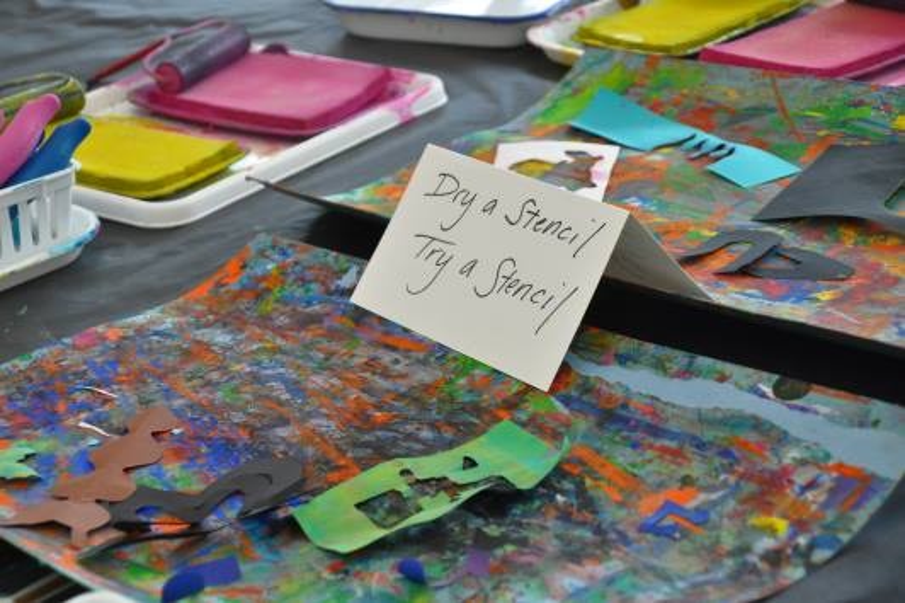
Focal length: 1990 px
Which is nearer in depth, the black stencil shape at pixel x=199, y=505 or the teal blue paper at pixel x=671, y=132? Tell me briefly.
Should be the black stencil shape.
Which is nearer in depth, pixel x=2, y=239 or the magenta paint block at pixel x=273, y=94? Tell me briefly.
Should be pixel x=2, y=239.
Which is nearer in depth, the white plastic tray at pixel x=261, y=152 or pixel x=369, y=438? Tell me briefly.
Should be pixel x=369, y=438.
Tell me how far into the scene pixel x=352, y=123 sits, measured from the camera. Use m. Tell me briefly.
Around 1.71 m.
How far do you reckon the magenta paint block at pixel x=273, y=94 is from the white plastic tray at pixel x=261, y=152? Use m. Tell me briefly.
About 0.10 m.
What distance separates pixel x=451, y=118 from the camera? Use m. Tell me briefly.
Roughly 1.76 m from the viewpoint.
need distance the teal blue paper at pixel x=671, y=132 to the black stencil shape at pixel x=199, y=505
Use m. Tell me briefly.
Roughly 0.57 m.
